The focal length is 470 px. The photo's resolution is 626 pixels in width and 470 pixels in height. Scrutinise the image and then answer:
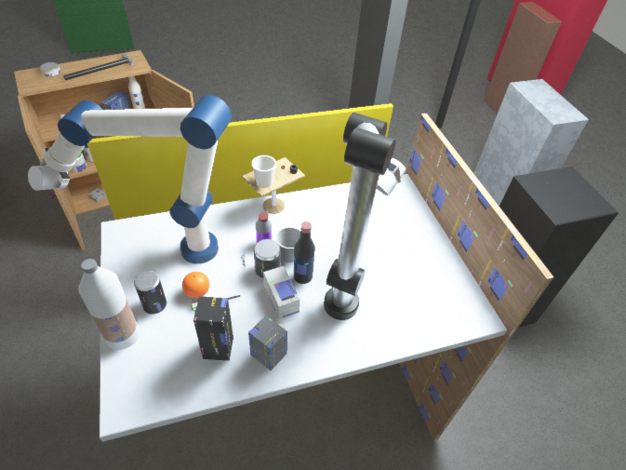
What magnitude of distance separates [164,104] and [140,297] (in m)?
1.538

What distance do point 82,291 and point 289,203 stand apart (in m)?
0.768

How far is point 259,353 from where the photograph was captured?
47.94 inches

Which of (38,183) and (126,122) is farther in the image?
(38,183)

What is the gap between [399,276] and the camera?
57.86 inches

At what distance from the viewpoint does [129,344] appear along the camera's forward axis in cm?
126.0

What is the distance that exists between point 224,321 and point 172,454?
112.3cm

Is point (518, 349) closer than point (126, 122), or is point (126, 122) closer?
point (126, 122)

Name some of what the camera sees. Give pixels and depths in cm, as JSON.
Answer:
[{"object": "box", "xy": [268, 342], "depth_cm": 116.2}, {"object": "can", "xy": [150, 292], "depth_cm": 125.8}, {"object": "bottle", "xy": [108, 305], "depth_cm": 111.5}]

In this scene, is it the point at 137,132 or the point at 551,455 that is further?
the point at 551,455

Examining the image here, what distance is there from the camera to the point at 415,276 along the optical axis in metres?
1.473

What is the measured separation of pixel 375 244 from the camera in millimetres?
1555

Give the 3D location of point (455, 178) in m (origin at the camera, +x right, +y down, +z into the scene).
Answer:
(0.453, -0.180, 1.483)

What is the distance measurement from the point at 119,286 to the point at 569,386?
2095 millimetres

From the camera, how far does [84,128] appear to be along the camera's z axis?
4.144ft

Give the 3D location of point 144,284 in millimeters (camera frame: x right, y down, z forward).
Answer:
(-446, 131, 1255)

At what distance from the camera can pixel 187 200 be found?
128.7 cm

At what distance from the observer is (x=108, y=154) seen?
166.4cm
